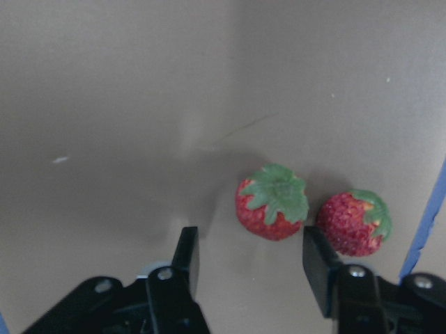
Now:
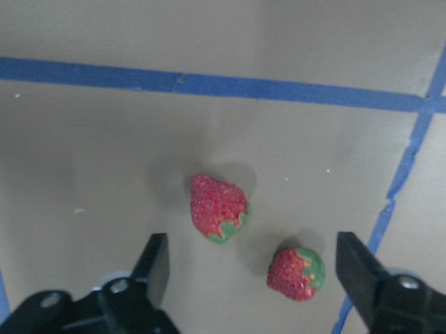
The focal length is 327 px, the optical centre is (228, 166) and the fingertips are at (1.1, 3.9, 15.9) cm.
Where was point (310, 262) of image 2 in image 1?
[372, 205]
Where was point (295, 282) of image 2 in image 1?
[354, 232]
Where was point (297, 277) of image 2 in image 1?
[356, 224]
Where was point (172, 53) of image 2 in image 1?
out of view
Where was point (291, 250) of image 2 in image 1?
[343, 193]
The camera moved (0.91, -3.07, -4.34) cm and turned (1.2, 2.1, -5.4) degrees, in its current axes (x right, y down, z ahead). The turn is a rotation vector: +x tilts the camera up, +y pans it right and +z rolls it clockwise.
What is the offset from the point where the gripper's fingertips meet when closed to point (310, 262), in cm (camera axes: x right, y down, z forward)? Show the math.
Match in image 1: (372, 205)
Lens distortion: small
Without the rotation = (372, 205) rotated by (-1.2, -2.1, 5.4) degrees = (354, 224)
Shift in x = 354 - 310 = 44 px
Pixels from centre = 354 - 228 = 126 px
Depth = (focal length × move right - pixels from centre × move ahead) / shift = (327 × 0.91 - 126 × (-4.34)) / 44 = (297.57 - (-546.84)) / 44 = 844.41 / 44 = 19.2 cm
Right of the camera = (x - centre x) × depth / focal length = (310 - 228) × 19.2 / 327 = 4.8 cm
Down from the camera = (y - centre y) × depth / focal length = (262 - 166) × 19.2 / 327 = 5.6 cm
From the fingertips = (right, down, depth) - fingertips = (4.8, 5.6, 19.2) - (1.1, 3.9, 15.9) = (3.7, 1.7, 3.3) cm
Would closing now pinch that exact spot? no
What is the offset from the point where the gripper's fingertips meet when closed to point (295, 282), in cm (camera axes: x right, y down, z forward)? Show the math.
Match in image 1: (354, 232)
Lens distortion: small
Without the rotation = (354, 232) rotated by (-1.2, -2.1, 5.4) degrees = (334, 249)
Shift in x = 334 - 295 = 39 px
Pixels from centre = 334 - 228 = 106 px
Depth = (focal length × move right - pixels from centre × move ahead) / shift = (327 × 0.91 - 106 × (-4.34)) / 39 = (297.57 - (-460.04)) / 39 = 757.61 / 39 = 19.4 cm
Right of the camera = (x - centre x) × depth / focal length = (295 - 228) × 19.4 / 327 = 4.0 cm
Down from the camera = (y - centre y) × depth / focal length = (282 - 166) × 19.4 / 327 = 6.9 cm
From the fingertips = (right, down, depth) - fingertips = (4.0, 6.9, 19.4) - (1.1, 3.9, 15.9) = (2.9, 3.0, 3.5) cm
Would closing now pinch that exact spot? no
